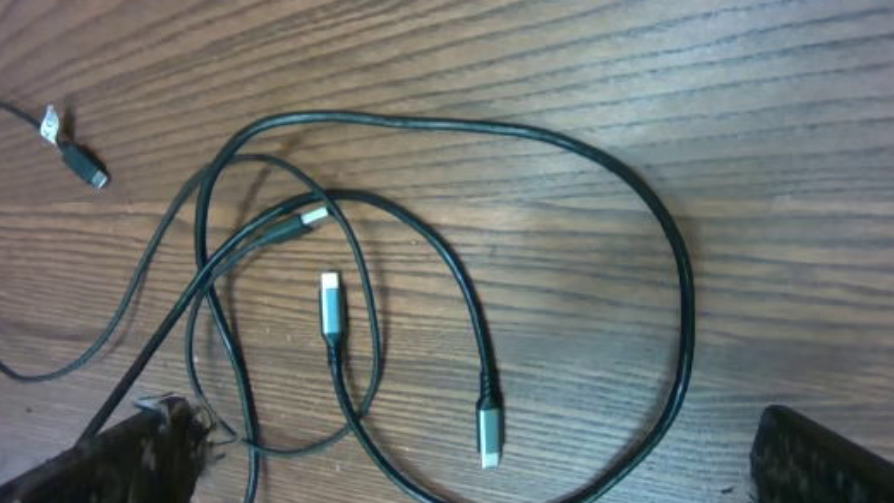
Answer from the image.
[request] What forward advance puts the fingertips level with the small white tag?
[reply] 218 mm
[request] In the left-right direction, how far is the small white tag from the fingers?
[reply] left 235 mm
